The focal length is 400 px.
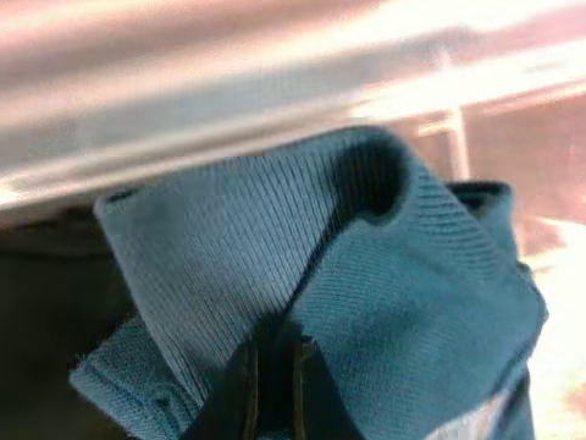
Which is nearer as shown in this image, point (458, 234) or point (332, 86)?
point (458, 234)

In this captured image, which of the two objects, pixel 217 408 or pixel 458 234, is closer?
pixel 217 408

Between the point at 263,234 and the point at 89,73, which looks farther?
the point at 89,73

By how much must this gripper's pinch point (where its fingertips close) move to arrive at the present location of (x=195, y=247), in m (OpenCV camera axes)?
(-0.017, -0.027, 0.005)

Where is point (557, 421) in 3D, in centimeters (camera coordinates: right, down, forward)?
(12.4, 9.4, 19.6)

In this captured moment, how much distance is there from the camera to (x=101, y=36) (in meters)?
0.15

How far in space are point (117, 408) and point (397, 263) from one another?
3.39 inches

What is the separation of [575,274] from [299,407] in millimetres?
170

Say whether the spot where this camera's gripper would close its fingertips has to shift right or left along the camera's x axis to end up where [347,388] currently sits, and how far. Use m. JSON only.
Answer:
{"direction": "right", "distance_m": 0.022}

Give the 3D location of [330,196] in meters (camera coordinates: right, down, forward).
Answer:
(0.010, -0.006, 0.109)

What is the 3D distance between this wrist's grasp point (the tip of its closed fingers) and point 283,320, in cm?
1.2

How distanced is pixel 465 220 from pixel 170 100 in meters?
0.12

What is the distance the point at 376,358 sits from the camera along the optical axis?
0.353 ft

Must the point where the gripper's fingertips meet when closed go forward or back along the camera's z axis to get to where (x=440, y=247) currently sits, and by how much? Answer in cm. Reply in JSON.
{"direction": "forward", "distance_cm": 2.3}

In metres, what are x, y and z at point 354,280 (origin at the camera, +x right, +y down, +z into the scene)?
(0.016, 0.016, 0.106)

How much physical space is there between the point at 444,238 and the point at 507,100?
0.282 ft

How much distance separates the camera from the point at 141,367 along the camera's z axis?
0.10 m

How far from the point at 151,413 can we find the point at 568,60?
0.657 ft

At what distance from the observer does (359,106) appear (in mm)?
161

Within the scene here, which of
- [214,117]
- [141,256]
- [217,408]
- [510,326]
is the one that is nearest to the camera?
[217,408]

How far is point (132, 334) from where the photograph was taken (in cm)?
10.6

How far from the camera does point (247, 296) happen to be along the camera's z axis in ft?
0.33

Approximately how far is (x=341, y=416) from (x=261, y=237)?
0.05 meters

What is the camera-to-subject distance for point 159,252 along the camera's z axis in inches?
3.94

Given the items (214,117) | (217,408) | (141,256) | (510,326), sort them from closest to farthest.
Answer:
1. (217,408)
2. (141,256)
3. (510,326)
4. (214,117)

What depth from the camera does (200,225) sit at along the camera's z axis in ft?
0.33

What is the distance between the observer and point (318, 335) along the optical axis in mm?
101
